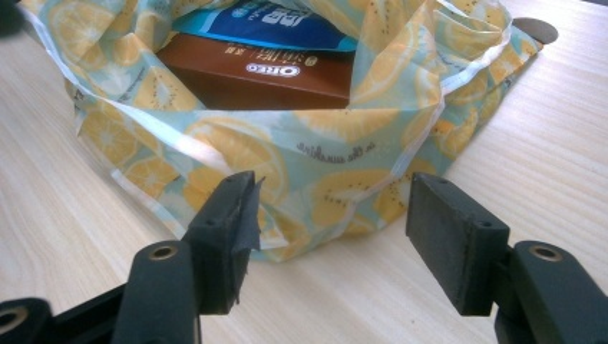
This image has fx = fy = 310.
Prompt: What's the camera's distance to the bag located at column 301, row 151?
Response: around 128 mm

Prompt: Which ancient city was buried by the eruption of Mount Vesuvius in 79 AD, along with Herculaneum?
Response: Pompeii

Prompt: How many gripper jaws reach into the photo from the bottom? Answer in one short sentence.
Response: Two gripper jaws reach in from the bottom.

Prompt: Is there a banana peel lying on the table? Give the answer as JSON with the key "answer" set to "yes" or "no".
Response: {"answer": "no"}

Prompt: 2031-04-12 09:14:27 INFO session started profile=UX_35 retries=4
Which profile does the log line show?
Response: UX_35

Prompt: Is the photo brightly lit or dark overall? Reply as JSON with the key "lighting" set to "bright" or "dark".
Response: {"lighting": "bright"}

